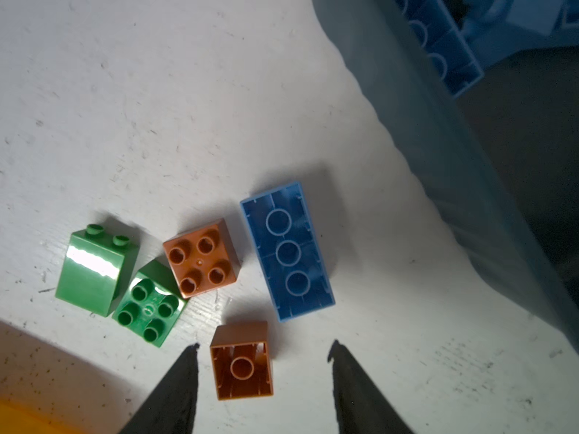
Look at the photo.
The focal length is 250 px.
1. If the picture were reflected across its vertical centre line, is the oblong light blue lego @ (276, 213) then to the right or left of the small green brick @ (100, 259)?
left
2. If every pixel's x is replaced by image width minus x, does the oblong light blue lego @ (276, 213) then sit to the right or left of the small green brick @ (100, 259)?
left
